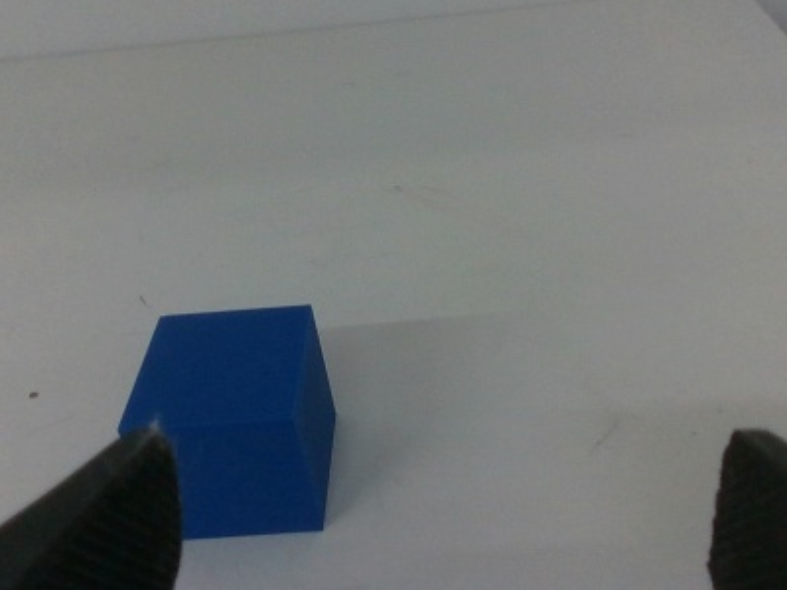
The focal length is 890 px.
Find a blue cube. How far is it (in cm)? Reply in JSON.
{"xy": [233, 391], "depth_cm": 25.8}
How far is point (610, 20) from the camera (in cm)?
58.9
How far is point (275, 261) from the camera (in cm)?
40.3
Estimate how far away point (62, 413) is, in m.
0.336
